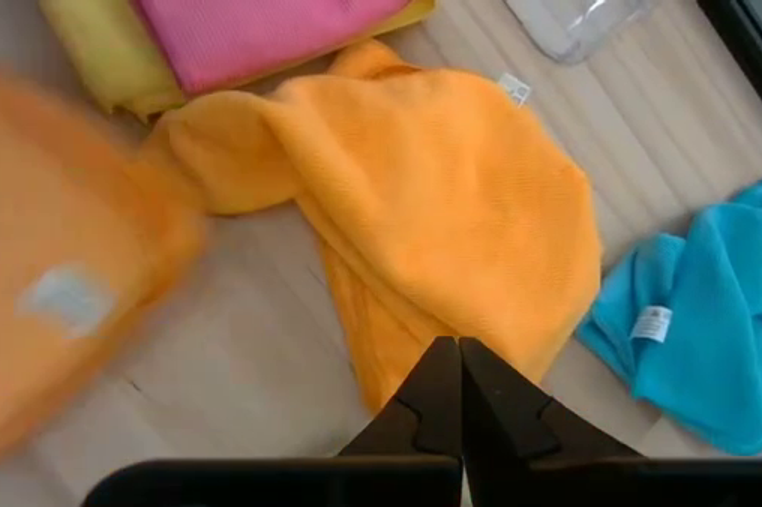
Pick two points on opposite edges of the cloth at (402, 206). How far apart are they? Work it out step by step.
Actual span: about 20.7 cm
Opposite edges: (292, 80), (545, 369)
Span in the image = sqrt((545 - 292)^2 + (369 - 80)^2) = 384 px
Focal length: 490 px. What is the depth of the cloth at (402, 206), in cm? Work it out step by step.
Depth = focal length * actual span / span in the image = 490 * 20.7 / 384 = 26.4 cm
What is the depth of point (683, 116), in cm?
37.3
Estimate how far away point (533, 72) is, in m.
0.335
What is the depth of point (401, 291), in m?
0.253
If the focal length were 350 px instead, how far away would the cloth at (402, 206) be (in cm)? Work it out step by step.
Depth = focal length * actual span / span in the image = 350 * 20.7 / 384 = 18.9 cm
